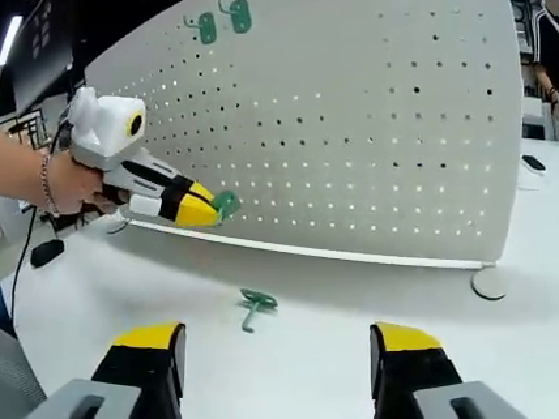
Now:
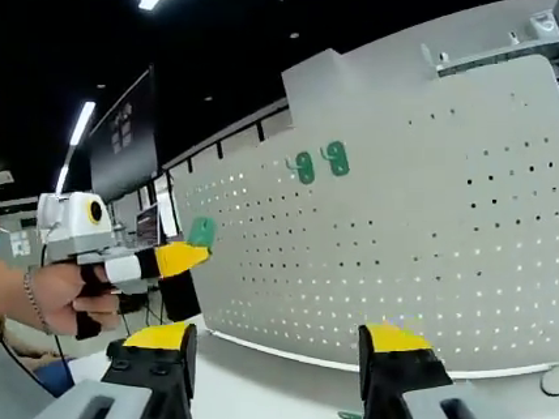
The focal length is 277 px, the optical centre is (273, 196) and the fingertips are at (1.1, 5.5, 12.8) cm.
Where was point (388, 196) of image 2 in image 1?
[294, 55]
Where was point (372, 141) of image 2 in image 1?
[281, 0]
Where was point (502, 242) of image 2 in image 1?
[430, 132]
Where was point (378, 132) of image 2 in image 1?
out of view
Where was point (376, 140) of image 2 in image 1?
out of view
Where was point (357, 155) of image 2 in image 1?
[261, 14]
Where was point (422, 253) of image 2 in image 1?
[344, 138]
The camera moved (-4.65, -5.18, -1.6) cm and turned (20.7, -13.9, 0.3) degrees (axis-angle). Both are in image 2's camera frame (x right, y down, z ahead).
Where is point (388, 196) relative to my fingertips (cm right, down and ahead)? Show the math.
Match in image 1: (294, 55)
Lens distortion: too large to triangulate
Depth by eye: about 30.7 cm
Right of the camera: about 13.6 cm
Down from the camera: about -0.1 cm
Offset = (right, down, depth) - fingertips = (13.6, -0.1, 30.7) - (1.1, 5.5, 12.8) = (12.5, -5.6, 17.9) cm
Between the fingers? no
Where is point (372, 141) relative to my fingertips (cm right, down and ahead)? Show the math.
Match in image 1: (281, 0)
Lens distortion: too large to triangulate
Depth by eye: about 31.2 cm
Right of the camera: about 11.9 cm
Down from the camera: about -6.6 cm
Offset = (right, down, depth) - fingertips = (11.9, -6.6, 31.2) - (1.1, 5.5, 12.8) = (10.8, -12.1, 18.4) cm
Between the fingers? no
